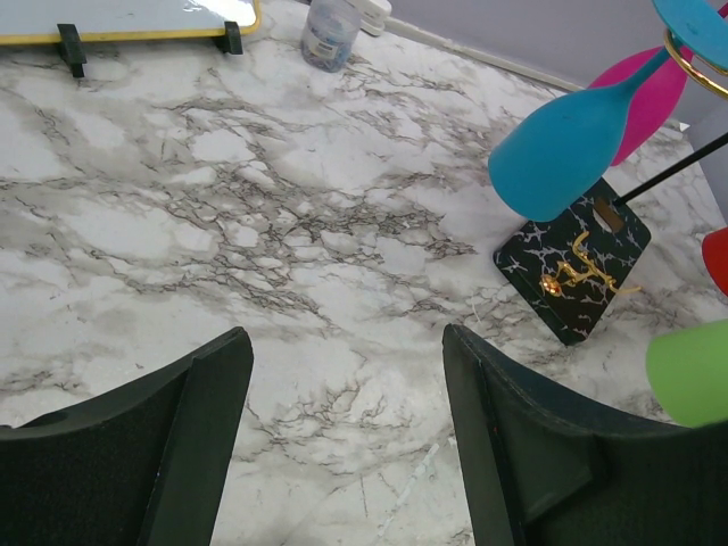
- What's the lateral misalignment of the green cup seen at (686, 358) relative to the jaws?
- 251 millimetres right.
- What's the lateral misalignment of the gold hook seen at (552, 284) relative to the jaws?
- 217 millimetres right.
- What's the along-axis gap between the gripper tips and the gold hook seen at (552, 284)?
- 234 millimetres.
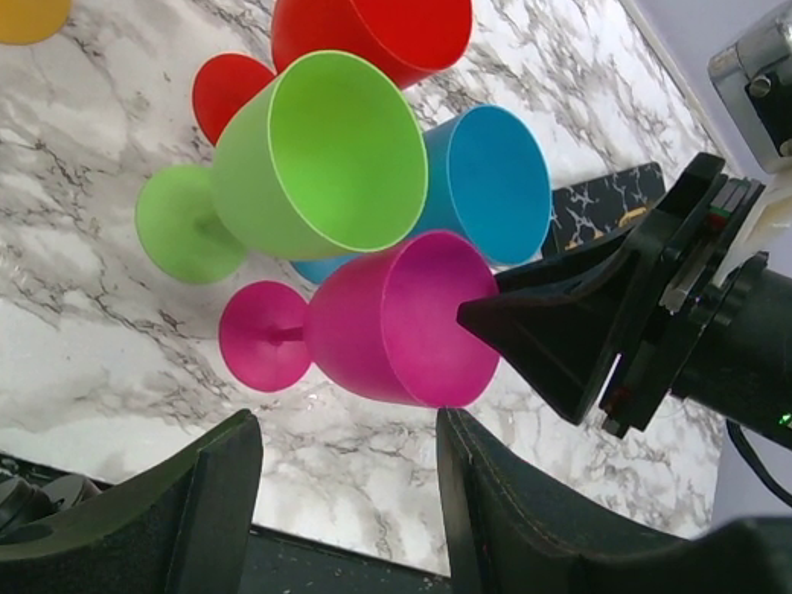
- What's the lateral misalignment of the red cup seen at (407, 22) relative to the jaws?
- 25 millimetres right.
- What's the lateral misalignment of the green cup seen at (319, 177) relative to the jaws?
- 21 millimetres left.
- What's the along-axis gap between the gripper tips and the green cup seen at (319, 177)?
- 185 millimetres.
